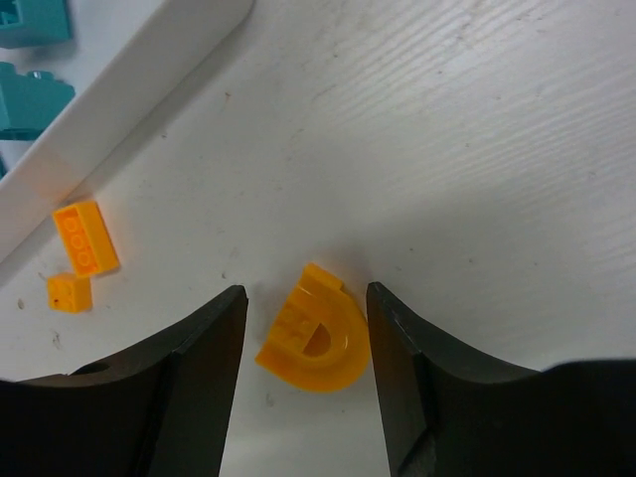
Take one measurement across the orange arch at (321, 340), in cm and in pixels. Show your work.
Real span ≈ 4.3 cm
Endpoints: (294, 387), (349, 293)
Span in pixels = √((349 - 294)² + (387 - 293)²) = 109 px
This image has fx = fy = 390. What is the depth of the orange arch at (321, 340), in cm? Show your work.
Distance from the camera = focal length · real span / span in pixels = 390 · 4.3 / 109 = 15.4 cm
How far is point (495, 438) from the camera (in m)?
0.047
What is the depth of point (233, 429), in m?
0.186
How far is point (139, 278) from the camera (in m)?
0.180
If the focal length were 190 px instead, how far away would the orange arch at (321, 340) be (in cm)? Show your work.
Distance from the camera = focal length · real span / span in pixels = 190 · 4.3 / 109 = 7.5 cm
